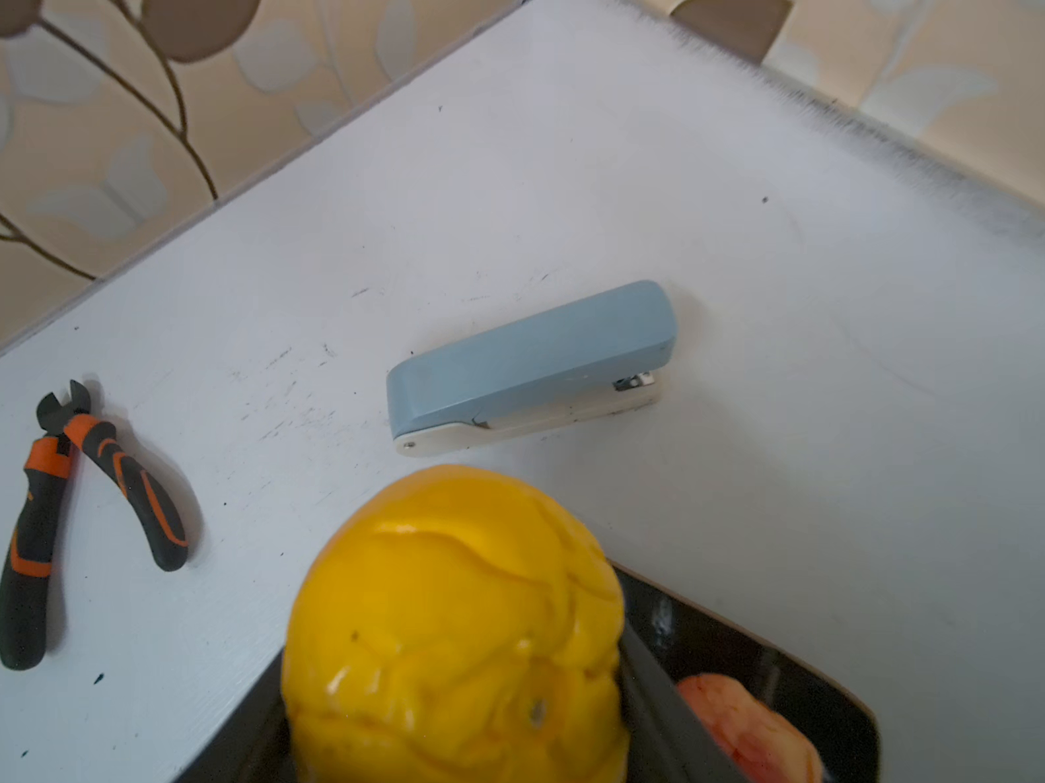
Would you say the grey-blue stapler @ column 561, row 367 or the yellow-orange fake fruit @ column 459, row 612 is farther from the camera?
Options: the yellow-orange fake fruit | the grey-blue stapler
the grey-blue stapler
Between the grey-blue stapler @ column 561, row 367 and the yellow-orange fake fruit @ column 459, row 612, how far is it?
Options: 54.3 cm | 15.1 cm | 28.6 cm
15.1 cm
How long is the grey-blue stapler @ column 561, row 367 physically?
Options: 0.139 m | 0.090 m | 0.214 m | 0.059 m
0.139 m
